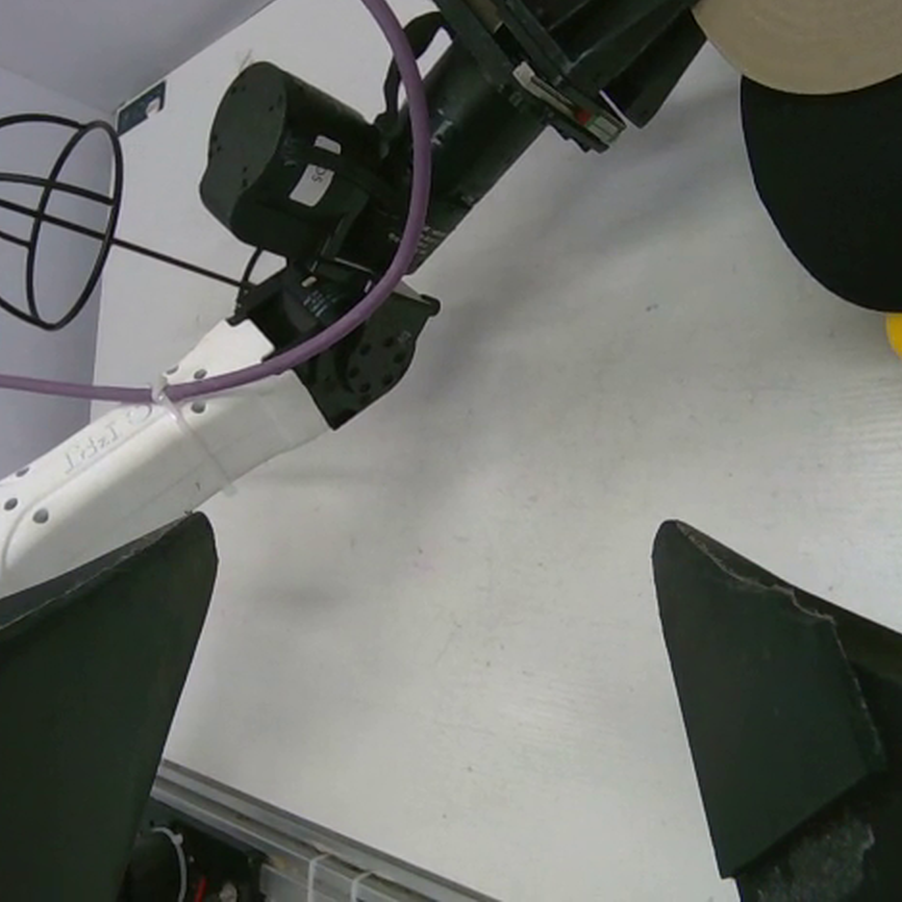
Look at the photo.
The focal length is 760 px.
**Question:** A card covers exactly one half of the image, left or right. Which half must it be if the tan hat is hidden?
(a) left (b) right
**Answer:** (b)

**Question:** If I draw an arrow from the gripper to the tan hat, does it point left or right?
(a) right (b) left
**Answer:** (a)

